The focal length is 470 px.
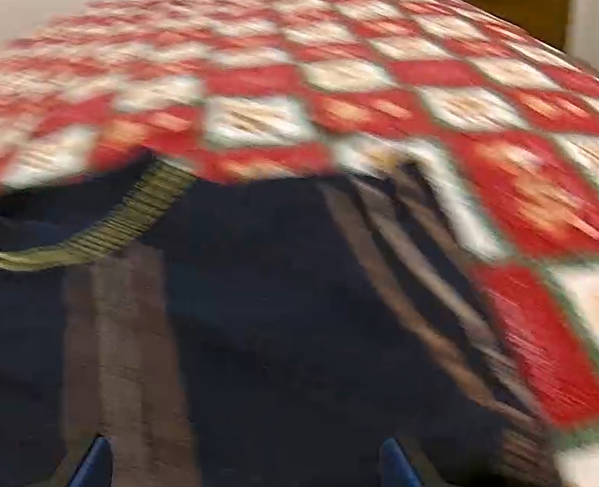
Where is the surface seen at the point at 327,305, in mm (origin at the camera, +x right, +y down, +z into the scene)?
(13, 28, 212)

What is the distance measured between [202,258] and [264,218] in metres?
0.04

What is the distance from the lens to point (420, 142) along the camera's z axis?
327 mm

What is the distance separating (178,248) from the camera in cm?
24.8

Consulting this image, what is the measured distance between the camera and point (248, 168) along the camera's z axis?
1.036ft

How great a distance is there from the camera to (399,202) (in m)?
0.26

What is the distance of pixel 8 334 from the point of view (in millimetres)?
212

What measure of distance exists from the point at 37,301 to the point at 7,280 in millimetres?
36

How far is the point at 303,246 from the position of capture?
24.1 cm

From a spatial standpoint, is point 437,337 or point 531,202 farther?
point 531,202

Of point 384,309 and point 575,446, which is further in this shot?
point 384,309

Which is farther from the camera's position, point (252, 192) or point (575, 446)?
point (252, 192)

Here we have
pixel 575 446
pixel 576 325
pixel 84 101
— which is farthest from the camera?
pixel 84 101

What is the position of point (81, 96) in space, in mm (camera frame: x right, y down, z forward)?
(-237, -174, 471)

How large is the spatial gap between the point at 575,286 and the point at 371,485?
0.15 meters

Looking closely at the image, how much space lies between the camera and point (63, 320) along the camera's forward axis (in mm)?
217

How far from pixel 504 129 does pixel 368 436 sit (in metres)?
0.28

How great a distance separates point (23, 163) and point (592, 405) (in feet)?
1.43

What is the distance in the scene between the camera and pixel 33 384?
188mm

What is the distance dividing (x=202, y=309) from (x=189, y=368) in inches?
1.27

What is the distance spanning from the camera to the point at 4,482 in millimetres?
148

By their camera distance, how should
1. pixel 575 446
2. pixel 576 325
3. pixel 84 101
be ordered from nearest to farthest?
pixel 575 446 < pixel 576 325 < pixel 84 101

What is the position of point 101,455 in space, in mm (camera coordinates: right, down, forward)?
(-48, 51, 98)
